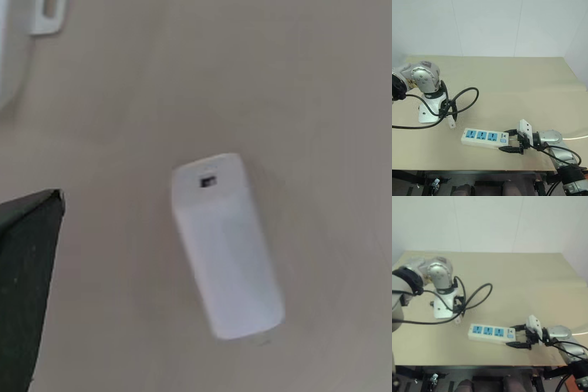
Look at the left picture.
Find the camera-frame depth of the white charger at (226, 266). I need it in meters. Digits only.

0.169

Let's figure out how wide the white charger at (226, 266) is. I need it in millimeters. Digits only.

24

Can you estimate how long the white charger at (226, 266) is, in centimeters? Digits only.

5.8

